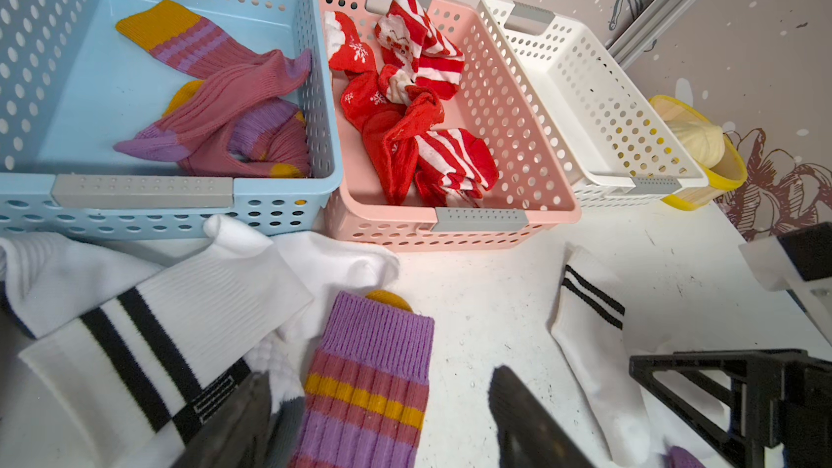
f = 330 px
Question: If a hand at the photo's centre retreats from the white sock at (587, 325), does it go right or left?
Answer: left

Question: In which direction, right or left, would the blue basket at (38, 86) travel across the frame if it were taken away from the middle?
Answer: left

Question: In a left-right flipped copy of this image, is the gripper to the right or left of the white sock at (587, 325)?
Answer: right

